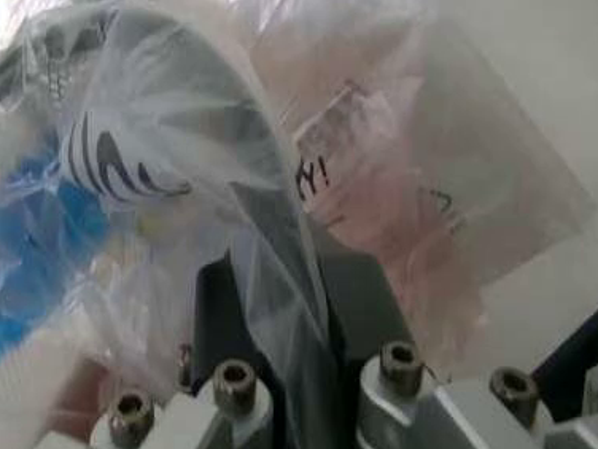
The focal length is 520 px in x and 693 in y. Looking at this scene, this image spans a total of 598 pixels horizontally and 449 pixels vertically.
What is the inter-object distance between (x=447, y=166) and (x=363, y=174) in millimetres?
45

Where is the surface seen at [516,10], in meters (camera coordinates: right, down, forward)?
(0.144, -0.108, 0.373)

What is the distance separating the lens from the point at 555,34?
1.246 ft

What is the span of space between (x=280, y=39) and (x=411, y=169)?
88mm

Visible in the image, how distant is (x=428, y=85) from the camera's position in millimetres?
267

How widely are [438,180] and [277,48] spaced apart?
101 mm

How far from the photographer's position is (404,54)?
0.265 m

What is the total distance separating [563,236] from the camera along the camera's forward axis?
0.925 feet

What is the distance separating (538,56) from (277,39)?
20.0cm

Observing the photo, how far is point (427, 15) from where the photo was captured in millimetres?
256

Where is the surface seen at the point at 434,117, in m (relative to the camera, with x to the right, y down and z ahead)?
(0.067, -0.040, 0.273)

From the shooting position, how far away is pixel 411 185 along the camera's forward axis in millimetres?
292

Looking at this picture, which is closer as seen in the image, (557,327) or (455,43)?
(455,43)

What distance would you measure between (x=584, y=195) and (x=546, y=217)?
0.060 ft

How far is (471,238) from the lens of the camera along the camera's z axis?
0.293 m

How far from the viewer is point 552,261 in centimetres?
43.2

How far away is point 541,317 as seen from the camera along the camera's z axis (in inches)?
17.61

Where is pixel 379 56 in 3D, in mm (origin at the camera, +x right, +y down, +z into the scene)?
(39, -63, 270)

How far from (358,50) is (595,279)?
276 millimetres
